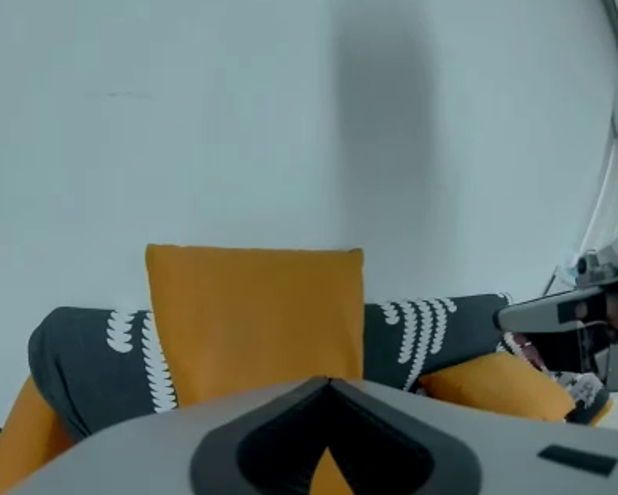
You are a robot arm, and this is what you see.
Tell me how far into the scene the spot at pixel (272, 239) sits, measured from the camera. Tell me briefly.
Depth: 0.512 meters.

how far away is the spot at pixel (272, 239) from the spot at pixel (212, 236)
Answer in a sentence.
I get 0.124 meters.

Less than 1 meter between the lens and the spot at pixel (380, 160)? Write 1 for yes and 0 for no.
1

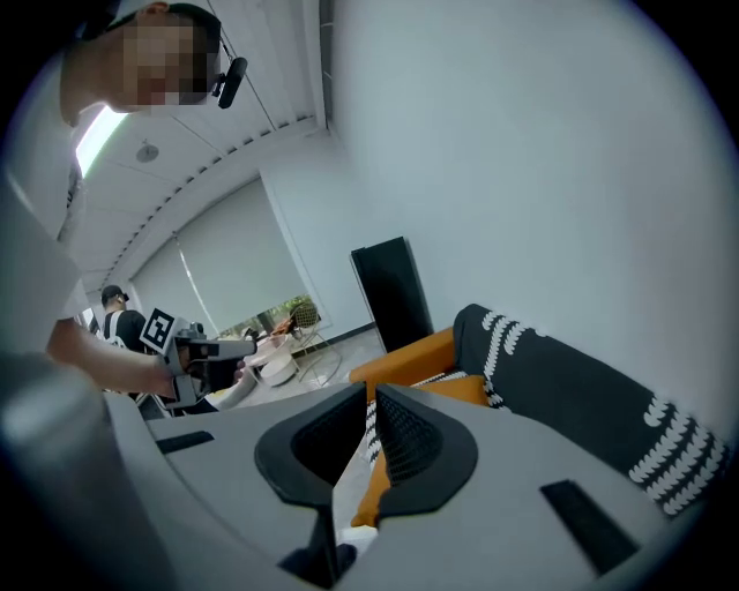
Tell me how far into the scene the spot at pixel (532, 286) sits, measured from the camera. Tell me briefly.
Depth: 0.398 meters.

how far away is the spot at pixel (532, 286) from the spot at pixel (352, 326)
Answer in a sentence.
I get 1.953 meters.

Less than 3.6 meters between the lens and the spot at pixel (333, 373)? Write 1 for yes and 0 for no.
1

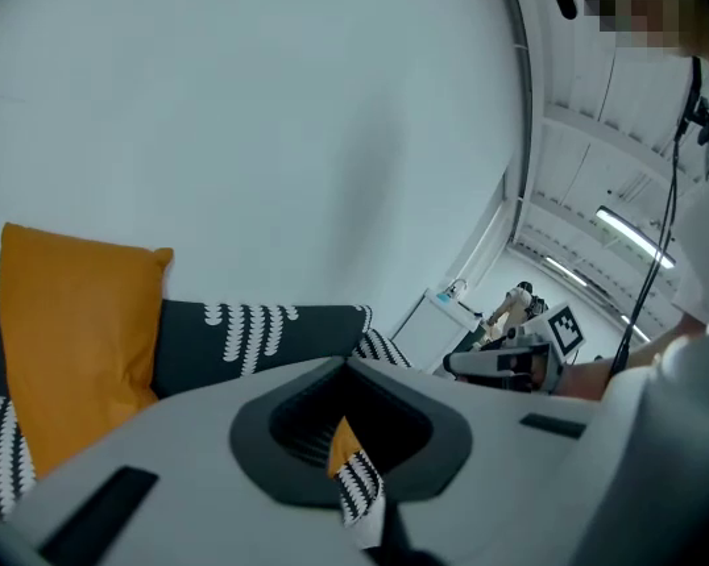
Tell me how far into the scene the spot at pixel (407, 246) sits, measured from the camera. Tell me briefly.
Depth: 1.074 meters.

how far away is the spot at pixel (407, 246) from the spot at pixel (256, 258)
Answer in a sentence.
I get 0.804 meters.

Less than 0.8 meters between the lens and the spot at pixel (392, 277)? Write 1 for yes and 0 for no.
0

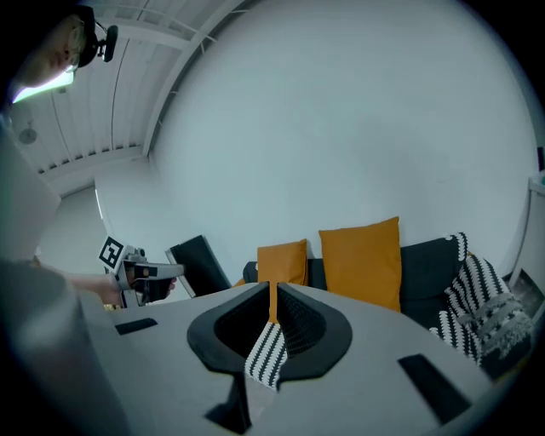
Tell me how far into the scene the spot at pixel (297, 230) sits, measured from the camera. Tell me briefly.
Depth: 0.846 meters.

how far away is the spot at pixel (329, 209) from the spot at pixel (255, 240)
Answer in a sentence.
I get 0.619 meters.

Less than 0.4 meters between the lens and the spot at pixel (310, 237)? Write 1 for yes and 0 for no.
0

